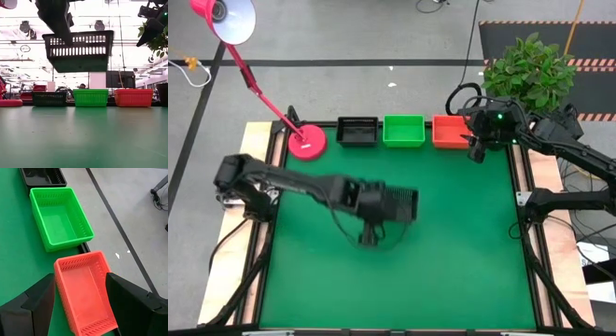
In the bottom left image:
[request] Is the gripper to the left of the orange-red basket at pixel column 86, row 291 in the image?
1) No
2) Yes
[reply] 2) Yes
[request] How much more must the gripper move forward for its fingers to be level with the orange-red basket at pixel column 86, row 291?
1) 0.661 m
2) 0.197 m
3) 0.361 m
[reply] 2) 0.197 m
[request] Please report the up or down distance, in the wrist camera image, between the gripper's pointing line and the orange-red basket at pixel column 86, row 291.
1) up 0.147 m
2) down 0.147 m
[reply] 2) down 0.147 m
